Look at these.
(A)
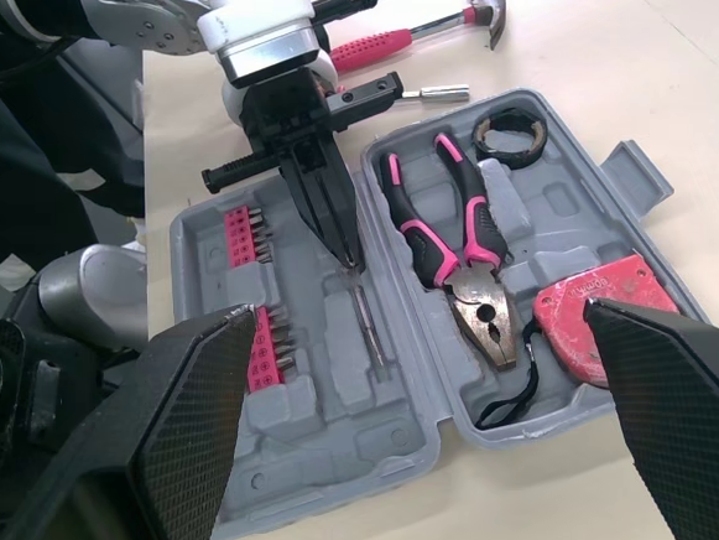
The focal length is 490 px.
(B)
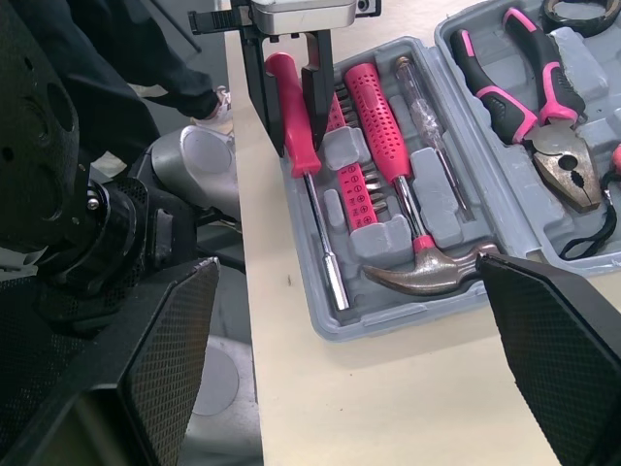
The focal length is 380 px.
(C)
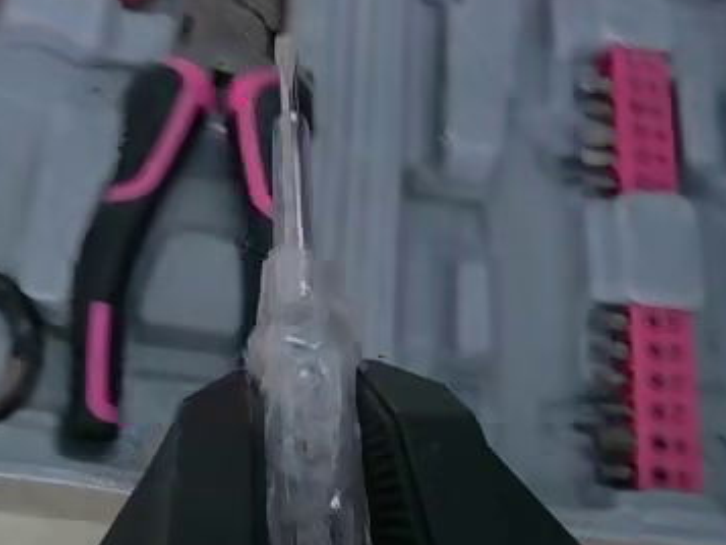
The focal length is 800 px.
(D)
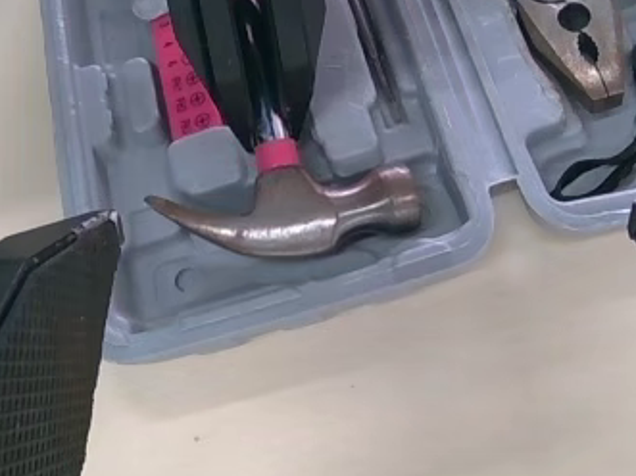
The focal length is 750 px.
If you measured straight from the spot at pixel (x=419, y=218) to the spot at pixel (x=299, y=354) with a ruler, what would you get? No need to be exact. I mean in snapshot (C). ~12 cm
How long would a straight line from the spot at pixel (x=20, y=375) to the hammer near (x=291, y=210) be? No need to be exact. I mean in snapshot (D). ~14 cm
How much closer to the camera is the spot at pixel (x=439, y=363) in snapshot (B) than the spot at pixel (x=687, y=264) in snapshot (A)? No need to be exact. 4 cm
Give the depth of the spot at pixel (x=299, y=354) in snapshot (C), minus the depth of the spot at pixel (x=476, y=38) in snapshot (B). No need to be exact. -17 cm
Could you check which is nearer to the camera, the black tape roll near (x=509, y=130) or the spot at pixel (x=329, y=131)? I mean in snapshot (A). the spot at pixel (x=329, y=131)
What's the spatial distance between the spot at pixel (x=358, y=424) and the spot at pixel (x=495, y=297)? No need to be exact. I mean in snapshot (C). ~12 cm
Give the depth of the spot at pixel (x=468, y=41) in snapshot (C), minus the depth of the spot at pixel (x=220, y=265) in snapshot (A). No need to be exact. -8 cm
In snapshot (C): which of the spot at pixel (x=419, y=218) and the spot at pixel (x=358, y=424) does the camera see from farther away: the spot at pixel (x=419, y=218)
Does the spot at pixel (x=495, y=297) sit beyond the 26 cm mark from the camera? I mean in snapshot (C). nope
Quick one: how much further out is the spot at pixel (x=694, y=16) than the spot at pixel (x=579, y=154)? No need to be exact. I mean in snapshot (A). ~8 cm
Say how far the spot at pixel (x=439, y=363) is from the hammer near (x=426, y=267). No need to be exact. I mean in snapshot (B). ~6 cm
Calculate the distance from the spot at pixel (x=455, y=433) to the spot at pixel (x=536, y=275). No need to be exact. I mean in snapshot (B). ~16 cm
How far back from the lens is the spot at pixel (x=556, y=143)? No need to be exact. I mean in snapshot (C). ~22 cm
